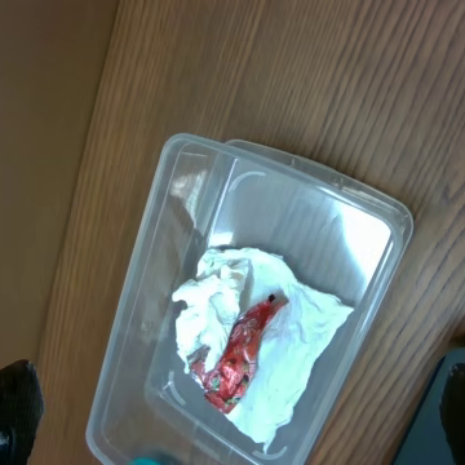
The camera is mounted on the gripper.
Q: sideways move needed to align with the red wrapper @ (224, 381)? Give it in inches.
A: left: 0.6 in
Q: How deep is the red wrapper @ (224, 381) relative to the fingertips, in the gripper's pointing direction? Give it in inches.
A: 9.4 in
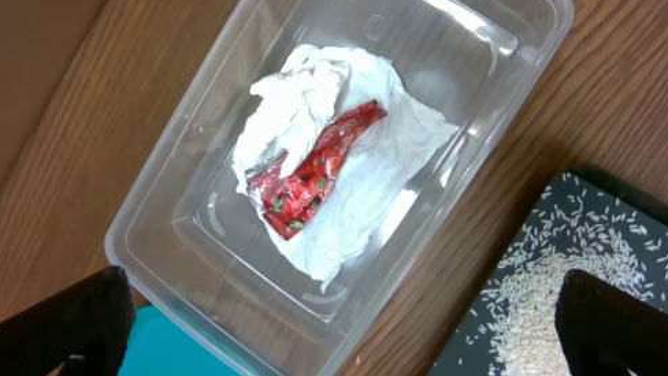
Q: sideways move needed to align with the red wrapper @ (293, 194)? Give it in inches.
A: left: 1.7 in
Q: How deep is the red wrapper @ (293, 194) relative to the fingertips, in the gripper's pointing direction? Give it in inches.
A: 9.5 in
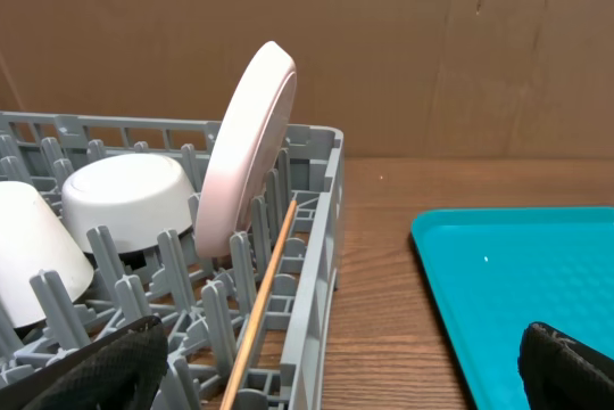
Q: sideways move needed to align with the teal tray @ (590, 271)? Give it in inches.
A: right: 10.0 in
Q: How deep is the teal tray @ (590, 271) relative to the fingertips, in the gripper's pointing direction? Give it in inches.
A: 9.5 in
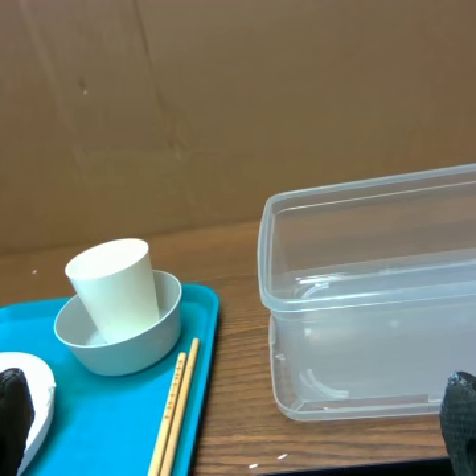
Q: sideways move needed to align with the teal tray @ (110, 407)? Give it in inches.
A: left: 4.0 in
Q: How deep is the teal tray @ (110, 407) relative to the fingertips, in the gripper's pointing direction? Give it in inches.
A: 7.4 in
